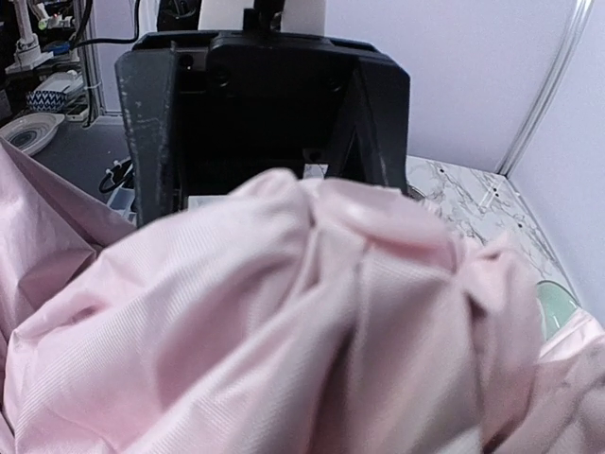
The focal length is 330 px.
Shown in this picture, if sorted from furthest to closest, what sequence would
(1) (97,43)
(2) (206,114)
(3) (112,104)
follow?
1. (3) (112,104)
2. (1) (97,43)
3. (2) (206,114)

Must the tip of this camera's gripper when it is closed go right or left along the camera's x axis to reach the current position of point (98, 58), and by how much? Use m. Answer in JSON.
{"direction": "left", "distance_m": 0.424}

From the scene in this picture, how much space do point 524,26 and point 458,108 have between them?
0.848ft

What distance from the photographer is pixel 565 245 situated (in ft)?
1.735

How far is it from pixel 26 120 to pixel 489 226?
1.030 meters

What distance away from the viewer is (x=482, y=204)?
0.598 m

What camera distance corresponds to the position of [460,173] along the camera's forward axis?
669 millimetres

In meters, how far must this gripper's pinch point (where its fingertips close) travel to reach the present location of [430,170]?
0.648

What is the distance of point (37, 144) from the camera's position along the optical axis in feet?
1.650

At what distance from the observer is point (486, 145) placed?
717mm

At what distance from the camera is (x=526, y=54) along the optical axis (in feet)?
1.776

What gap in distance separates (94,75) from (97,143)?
17.0 cm

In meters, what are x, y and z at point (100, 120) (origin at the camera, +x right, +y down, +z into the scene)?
(-0.433, -0.232, 0.613)

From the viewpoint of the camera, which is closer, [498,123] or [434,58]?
[434,58]

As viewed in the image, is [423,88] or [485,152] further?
[485,152]

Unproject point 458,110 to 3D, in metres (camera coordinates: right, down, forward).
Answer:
(0.378, -0.264, 0.655)

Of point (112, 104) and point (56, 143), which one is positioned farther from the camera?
point (112, 104)

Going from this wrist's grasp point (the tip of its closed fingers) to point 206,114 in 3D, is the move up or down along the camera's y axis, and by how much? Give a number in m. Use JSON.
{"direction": "up", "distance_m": 0.091}

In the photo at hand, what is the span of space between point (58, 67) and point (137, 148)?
1207 mm

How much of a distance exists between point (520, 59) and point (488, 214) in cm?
37.8

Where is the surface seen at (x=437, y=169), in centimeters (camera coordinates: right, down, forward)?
(31.0, -12.0, 65.8)

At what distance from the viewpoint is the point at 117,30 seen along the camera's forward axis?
51.9cm

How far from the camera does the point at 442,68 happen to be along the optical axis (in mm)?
588

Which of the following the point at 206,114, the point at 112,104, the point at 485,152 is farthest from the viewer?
the point at 485,152

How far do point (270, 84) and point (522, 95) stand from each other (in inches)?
31.53

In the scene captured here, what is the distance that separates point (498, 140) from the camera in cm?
70.4

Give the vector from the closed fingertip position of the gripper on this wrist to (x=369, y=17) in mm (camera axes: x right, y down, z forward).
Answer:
(140, -446, 430)
